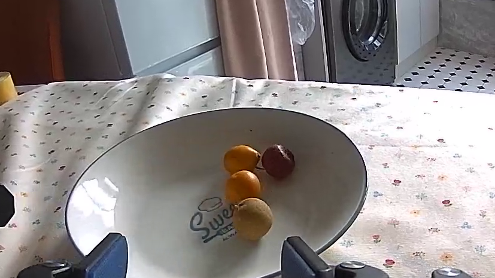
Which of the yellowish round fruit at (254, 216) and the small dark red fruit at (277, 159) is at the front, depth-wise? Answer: The yellowish round fruit.
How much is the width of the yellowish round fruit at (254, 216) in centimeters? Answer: 2.6cm.
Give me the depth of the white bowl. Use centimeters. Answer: 35.4cm.
